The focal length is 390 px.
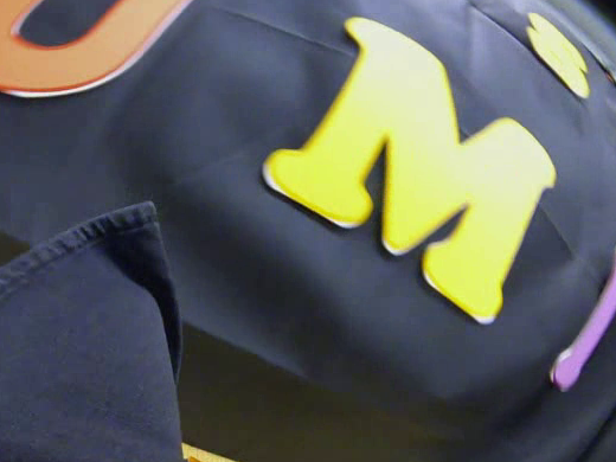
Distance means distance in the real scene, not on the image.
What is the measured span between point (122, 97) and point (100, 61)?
5.9 cm

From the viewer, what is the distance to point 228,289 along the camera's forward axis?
1.113 feet

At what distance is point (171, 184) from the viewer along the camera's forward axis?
1.057ft

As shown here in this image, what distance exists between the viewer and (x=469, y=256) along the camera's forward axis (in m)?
0.416

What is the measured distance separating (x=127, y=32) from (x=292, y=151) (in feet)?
0.725

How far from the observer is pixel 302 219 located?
1.169 feet

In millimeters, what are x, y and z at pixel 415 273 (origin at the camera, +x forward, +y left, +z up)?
(396, -116, -45)

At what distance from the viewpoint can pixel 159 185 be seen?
0.319 meters

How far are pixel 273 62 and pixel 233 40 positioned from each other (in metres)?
0.047

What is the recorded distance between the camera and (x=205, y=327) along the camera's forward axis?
0.335 meters

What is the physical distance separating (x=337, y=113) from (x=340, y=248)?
15.1cm

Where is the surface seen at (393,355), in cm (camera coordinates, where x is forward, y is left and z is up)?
(40.3, -10.4, -15.0)

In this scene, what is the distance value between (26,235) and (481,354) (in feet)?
1.779

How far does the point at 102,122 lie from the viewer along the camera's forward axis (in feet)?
1.003

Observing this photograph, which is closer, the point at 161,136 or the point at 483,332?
the point at 161,136

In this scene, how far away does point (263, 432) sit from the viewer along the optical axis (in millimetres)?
381

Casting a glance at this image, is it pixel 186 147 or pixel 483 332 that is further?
pixel 483 332

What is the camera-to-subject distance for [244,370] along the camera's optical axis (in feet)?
1.159

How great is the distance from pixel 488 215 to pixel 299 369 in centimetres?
29.8

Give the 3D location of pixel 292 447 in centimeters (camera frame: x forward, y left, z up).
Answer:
(39.9, 0.2, -29.6)
